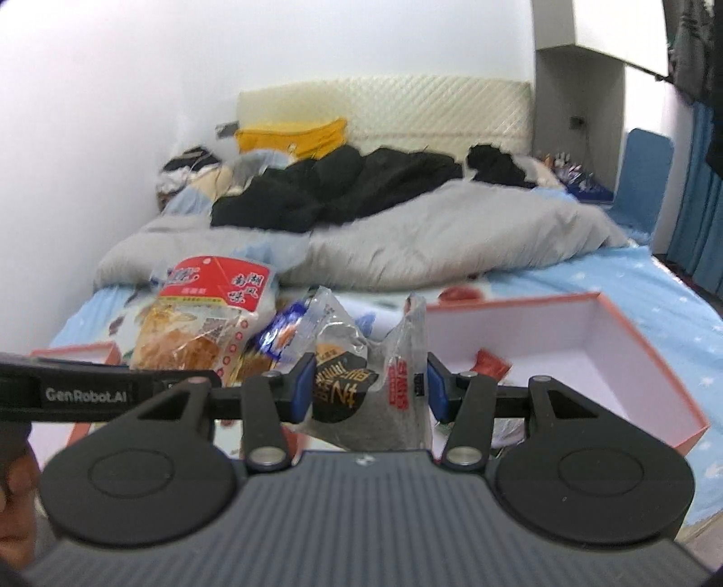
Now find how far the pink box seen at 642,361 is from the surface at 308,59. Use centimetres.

That's roughly 211.9 centimetres.

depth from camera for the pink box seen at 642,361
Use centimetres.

It's about 33.6 centimetres away.

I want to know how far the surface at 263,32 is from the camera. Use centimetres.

About 160.2 centimetres.

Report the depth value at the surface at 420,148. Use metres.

Roughly 1.855 metres.

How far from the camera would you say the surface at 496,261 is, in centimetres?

Somewhere near 68.9 centimetres.

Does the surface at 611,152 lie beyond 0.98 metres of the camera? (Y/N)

Y

